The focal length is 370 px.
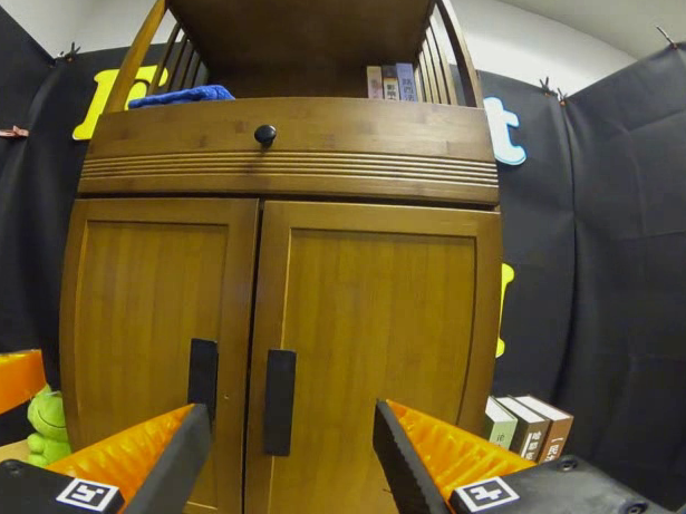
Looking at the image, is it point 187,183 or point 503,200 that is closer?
point 187,183

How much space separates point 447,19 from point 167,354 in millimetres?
729

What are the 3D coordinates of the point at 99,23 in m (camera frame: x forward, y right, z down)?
(1.127, -1.185, -1.369)

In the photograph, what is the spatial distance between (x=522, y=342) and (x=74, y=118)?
5.355 feet

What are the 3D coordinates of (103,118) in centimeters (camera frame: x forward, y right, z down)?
(41.5, -35.7, -24.0)

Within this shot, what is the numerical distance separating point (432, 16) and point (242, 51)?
1.634 ft

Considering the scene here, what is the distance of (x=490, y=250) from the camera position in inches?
15.15

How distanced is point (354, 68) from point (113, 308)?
0.854 meters

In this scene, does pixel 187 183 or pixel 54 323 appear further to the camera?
pixel 54 323

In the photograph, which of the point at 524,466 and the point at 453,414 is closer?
the point at 524,466

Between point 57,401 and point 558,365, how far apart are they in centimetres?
134.8

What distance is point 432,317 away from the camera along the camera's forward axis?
1.240ft

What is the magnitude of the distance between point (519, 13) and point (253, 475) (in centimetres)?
232.8

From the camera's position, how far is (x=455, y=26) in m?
0.465

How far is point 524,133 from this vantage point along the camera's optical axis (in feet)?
3.446

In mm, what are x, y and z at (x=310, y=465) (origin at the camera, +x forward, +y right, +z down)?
(358, -28, 281)

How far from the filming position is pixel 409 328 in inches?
14.83

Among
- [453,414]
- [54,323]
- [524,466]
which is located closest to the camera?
[524,466]

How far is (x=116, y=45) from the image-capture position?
107.6cm

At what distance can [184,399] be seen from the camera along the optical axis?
365 mm

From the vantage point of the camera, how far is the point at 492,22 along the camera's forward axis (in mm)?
1281

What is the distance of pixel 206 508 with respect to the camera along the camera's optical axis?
13.81 inches

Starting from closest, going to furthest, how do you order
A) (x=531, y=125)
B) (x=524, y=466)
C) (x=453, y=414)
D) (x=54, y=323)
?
(x=524, y=466)
(x=453, y=414)
(x=54, y=323)
(x=531, y=125)
